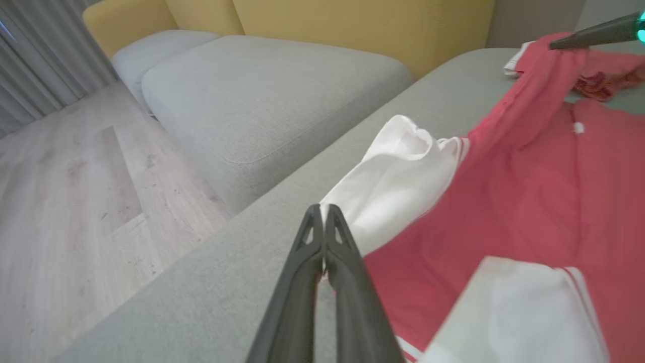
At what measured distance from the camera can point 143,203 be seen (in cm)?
99.1

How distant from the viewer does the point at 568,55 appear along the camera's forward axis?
27.9cm

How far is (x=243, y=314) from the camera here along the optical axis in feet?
0.732

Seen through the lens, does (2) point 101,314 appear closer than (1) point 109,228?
Yes

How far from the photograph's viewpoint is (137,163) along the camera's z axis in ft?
4.033

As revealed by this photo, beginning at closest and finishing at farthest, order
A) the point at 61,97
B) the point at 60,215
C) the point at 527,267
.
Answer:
the point at 527,267, the point at 60,215, the point at 61,97

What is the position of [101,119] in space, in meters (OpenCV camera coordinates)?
(-1.696, -0.557, 1.814)

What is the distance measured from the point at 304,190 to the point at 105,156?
1603 millimetres

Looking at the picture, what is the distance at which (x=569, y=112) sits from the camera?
305mm

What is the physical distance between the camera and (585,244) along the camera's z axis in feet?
0.630

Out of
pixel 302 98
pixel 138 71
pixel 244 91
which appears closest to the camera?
pixel 302 98

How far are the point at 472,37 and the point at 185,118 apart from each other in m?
0.831

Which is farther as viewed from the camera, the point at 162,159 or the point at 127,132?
the point at 127,132

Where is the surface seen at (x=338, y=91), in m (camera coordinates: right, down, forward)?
(0.037, -0.230, 0.557)

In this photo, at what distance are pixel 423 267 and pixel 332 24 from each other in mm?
860

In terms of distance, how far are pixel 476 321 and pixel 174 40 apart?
186.7 cm

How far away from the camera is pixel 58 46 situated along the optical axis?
84.93 inches

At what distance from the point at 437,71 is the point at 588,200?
0.393 meters

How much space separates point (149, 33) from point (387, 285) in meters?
2.620

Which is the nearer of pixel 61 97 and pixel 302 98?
pixel 302 98

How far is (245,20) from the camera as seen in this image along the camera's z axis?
120.7cm

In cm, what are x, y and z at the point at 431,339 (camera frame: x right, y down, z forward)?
(7.9, 10.7, 17.5)

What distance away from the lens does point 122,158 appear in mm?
1296
